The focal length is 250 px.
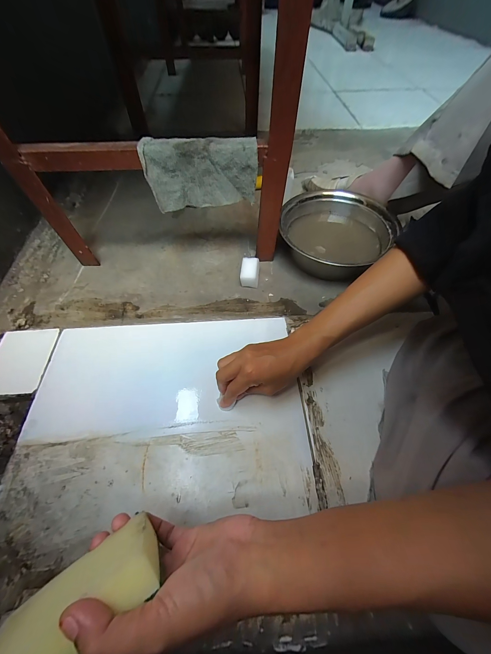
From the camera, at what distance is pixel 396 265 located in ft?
1.03

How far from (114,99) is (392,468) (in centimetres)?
114.8

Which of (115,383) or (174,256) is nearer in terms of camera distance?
(115,383)

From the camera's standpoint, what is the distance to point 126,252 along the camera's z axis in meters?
0.55

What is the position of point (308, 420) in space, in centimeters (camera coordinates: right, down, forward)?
(9.0, 13.4, 35.8)

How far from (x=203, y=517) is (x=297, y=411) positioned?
175 mm

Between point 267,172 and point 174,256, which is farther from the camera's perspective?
point 174,256

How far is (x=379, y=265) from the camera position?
331 millimetres

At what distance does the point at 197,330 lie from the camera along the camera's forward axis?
0.45 meters

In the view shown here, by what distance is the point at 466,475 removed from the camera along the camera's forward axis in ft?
0.72

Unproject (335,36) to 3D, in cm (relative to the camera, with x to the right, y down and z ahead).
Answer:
(58.9, -191.0, 164.2)

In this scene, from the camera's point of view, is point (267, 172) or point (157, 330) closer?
point (267, 172)

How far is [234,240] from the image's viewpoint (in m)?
0.58

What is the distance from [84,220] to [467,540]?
2.662 ft

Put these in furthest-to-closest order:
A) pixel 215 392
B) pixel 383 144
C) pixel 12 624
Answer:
pixel 383 144
pixel 215 392
pixel 12 624

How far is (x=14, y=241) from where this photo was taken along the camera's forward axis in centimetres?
54.8

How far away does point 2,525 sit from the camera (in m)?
0.29

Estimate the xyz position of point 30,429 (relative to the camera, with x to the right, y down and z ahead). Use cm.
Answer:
(-29.9, 14.3, 34.7)

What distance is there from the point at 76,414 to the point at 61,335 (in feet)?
0.51

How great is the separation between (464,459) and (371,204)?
0.48 metres

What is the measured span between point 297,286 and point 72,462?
454mm

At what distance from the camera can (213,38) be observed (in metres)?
1.48

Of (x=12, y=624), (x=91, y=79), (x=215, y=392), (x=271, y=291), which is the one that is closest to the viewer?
(x=12, y=624)
